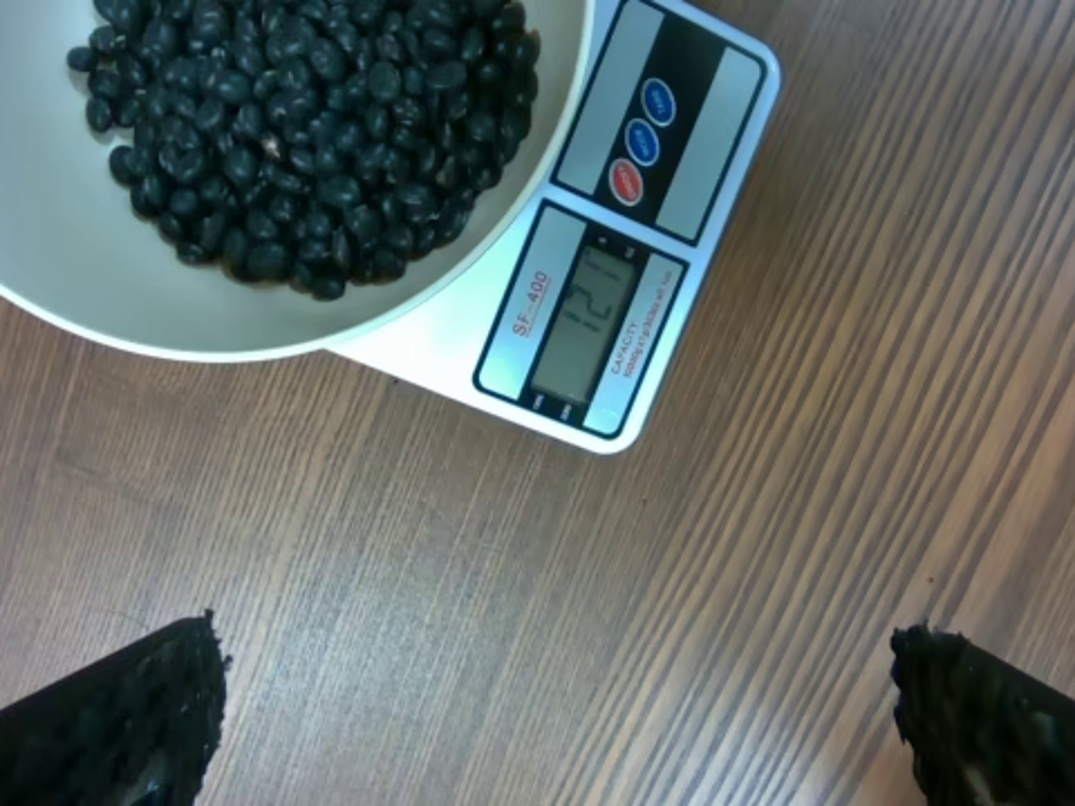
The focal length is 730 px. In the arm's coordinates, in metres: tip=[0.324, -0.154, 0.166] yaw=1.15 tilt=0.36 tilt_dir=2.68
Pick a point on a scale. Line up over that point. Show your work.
Scale: at (599, 292)
Spot straight below the gripper: (565, 452)
Gap right in the image ≈ 0.011 m
Gap up in the image ≈ 0.059 m
Image right, in the arm's axes = (cos(yaw), sin(yaw)) = (cos(1.15), sin(1.15)) = (0.408, 0.913)
Image up, in the arm's axes = (-sin(yaw), cos(yaw)) = (-0.913, 0.408)
Move = gap right × image right + gap up × image up = 0.011 × (0.408, 0.913) + 0.059 × (-0.913, 0.408) = (-0.049, 0.034) m
New position = tip + move = (0.324, -0.154) + (-0.049, 0.034) = (0.275, -0.120) m
Distance to move = √((-0.049)² + 0.034²) = 0.060 m
Already lined up (within 0.02 m)? 0.060 ≥ 0.02, so no
